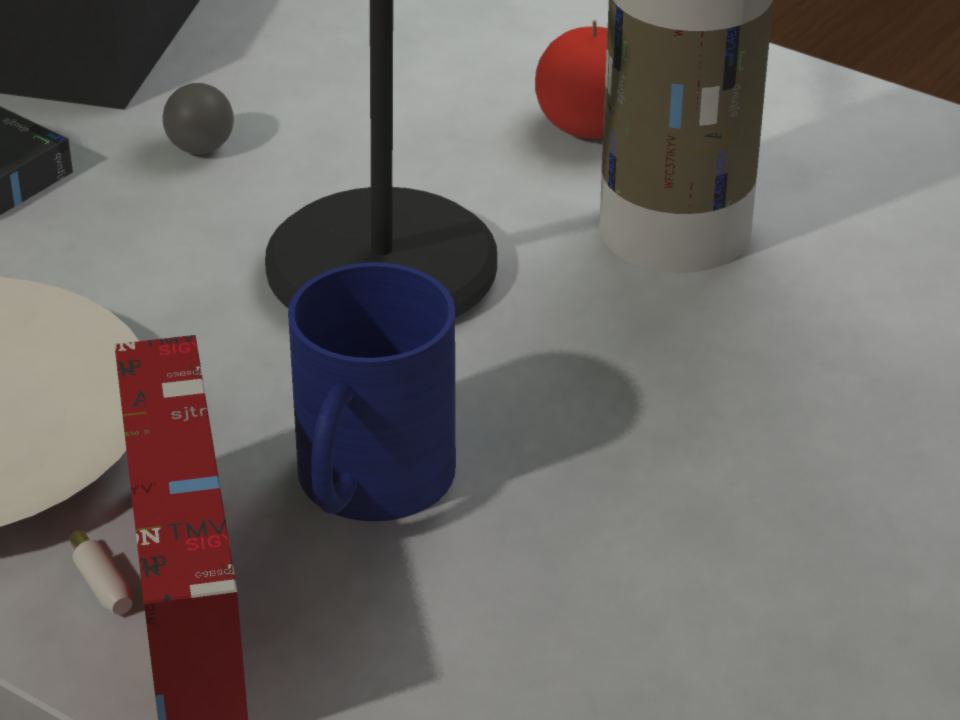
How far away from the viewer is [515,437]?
1.162 metres

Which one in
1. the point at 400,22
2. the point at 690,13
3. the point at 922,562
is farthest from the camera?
the point at 400,22

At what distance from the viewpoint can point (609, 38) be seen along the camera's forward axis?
1226mm

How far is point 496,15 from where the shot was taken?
4.951 feet

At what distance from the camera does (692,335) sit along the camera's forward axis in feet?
4.037

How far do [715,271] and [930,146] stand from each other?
19.4 cm

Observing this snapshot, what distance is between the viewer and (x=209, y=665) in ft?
3.157

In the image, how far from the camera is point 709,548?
1.096 meters

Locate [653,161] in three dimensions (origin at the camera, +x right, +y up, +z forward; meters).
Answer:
(0.095, 0.108, 1.236)

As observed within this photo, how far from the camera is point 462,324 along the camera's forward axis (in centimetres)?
123.8

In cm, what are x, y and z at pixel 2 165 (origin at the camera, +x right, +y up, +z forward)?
(-27.7, 11.3, 131.6)

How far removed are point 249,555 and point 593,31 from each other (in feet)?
1.417

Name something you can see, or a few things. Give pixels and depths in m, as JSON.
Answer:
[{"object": "ball", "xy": [198, 118], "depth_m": 1.343}, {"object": "plug", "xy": [101, 573], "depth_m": 1.059}]

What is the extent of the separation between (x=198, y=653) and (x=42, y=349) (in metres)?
0.302

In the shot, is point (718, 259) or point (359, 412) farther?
point (718, 259)

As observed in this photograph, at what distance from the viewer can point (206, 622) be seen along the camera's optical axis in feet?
3.106

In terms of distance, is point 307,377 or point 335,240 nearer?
point 307,377

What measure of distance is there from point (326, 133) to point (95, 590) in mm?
424
